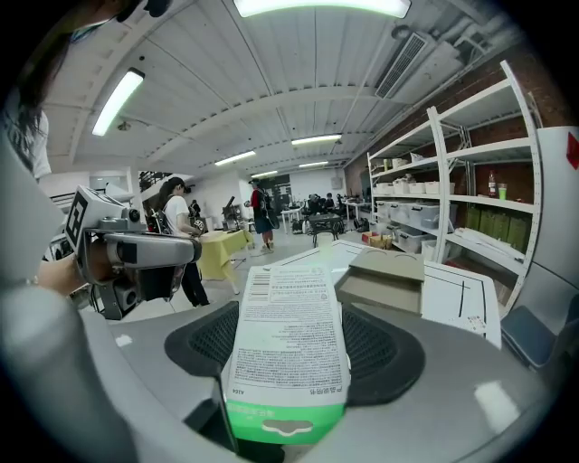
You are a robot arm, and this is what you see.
**Question:** In three-dimensional space, how far apart are pixel 369,207 and pixel 382,211? Round it. Don't use digits.
**Answer:** Six feet

**Question:** Identify the one closer to the camera: pixel 357,118 or pixel 296,235.
**Answer:** Pixel 357,118

**Question:** In this picture, how far from the camera is pixel 369,207? Round it. Don't use digits.
**Answer:** Thirteen feet

